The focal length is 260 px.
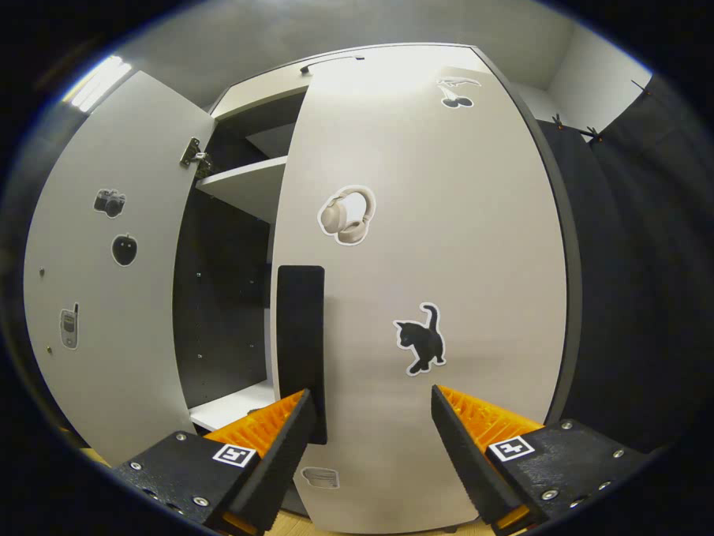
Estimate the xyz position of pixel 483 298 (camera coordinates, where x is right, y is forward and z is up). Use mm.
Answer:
(95, 171, -26)

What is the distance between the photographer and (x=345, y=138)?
21.7 centimetres

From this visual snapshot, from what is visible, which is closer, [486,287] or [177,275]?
[486,287]

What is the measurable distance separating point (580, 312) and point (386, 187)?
206 mm

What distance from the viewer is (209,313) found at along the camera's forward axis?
37.3cm

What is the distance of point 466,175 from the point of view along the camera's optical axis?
0.612 feet

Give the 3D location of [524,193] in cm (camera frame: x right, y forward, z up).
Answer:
(14.3, 17.2, 7.3)

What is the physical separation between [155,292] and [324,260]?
0.257 metres

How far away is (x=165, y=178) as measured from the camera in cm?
25.5

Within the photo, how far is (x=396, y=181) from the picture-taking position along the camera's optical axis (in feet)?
0.653

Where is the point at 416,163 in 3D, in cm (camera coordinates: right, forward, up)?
(5.1, 19.8, 10.3)

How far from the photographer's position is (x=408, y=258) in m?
0.188

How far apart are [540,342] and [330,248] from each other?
0.195 m

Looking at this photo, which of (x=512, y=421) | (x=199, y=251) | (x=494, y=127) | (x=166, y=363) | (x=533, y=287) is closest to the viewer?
(x=512, y=421)

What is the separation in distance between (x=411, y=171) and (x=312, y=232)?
104mm

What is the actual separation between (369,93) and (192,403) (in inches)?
22.42

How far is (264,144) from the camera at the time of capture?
0.450m

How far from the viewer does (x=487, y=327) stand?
166 millimetres

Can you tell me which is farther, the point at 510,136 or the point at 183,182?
the point at 183,182

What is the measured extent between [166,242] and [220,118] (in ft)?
0.891

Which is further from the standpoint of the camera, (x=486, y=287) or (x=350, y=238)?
(x=350, y=238)

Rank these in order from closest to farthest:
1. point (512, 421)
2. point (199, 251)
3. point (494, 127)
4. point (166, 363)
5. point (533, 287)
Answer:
1. point (512, 421)
2. point (533, 287)
3. point (494, 127)
4. point (166, 363)
5. point (199, 251)

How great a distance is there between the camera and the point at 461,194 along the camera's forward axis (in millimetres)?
185
